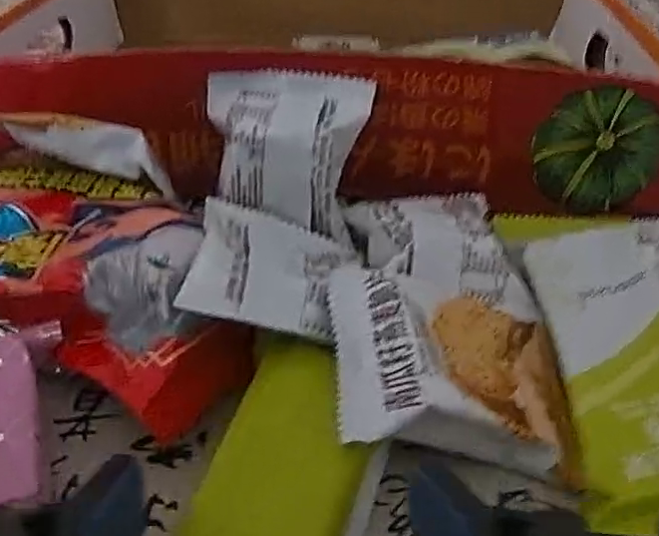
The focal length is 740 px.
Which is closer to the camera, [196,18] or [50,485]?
[50,485]

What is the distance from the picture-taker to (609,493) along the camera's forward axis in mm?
170

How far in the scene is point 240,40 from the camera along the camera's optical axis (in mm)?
500

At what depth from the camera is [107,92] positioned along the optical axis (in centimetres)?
28.8

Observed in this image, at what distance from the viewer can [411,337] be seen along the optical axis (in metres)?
0.191

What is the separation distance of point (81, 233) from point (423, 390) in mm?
131

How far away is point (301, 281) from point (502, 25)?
1.092ft

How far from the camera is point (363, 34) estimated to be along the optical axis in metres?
0.492

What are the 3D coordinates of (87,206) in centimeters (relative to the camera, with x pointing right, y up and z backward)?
(-8.7, 2.3, -25.8)

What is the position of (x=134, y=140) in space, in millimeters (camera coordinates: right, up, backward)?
(-70, 47, -260)

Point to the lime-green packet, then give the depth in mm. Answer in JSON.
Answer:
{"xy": [266, 535], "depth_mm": 156}

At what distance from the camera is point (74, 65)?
0.926 ft

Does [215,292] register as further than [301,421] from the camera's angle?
Yes

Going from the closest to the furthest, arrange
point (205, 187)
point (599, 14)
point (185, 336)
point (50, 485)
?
point (50, 485)
point (185, 336)
point (205, 187)
point (599, 14)

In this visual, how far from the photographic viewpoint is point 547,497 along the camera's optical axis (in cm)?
19.0

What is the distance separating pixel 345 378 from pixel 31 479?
3.31 inches

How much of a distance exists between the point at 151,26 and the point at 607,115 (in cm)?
34.0

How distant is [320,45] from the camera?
49.6 cm
